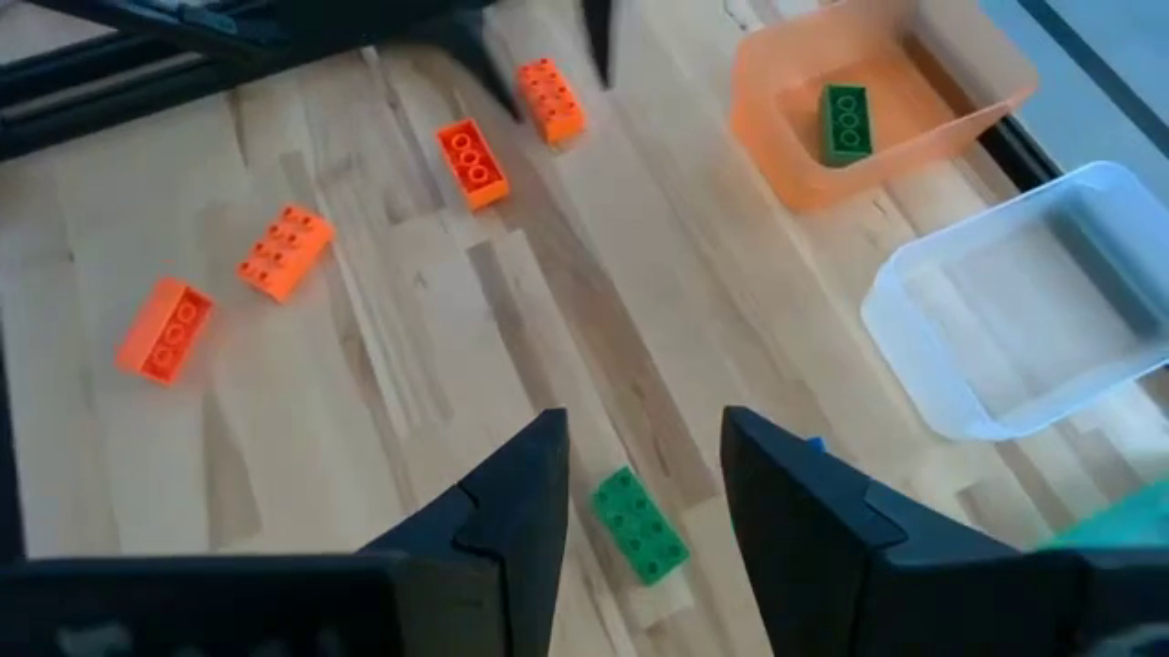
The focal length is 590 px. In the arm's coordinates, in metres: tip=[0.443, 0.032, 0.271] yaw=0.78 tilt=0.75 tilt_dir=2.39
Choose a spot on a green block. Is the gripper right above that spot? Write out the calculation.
Green block: at (638, 522)
Where the gripper would land: (628, 526)
Offset right in the picture ≈ 0.006 m
Offset up in the picture ≈ 0.002 m
Picture right, in the arm's axes = (cos(yaw), sin(yaw)) = (cos(0.78), sin(0.78)) = (0.711, 0.703)
Picture up, in the arm's axes = (-sin(yaw), cos(yaw)) = (-0.703, 0.711)
Move = offset right × picture right + offset up × picture up = 0.006 × (0.711, 0.703) + 0.002 × (-0.703, 0.711) = (0.003, 0.006) m
Target = tip + move = (0.443, 0.032) + (0.003, 0.006) = (0.446, 0.038) m
Distance to move = √(0.003² + 0.006²) = 0.007 m
Lined up (within 0.02 m)? 0.007 < 0.02, so yes
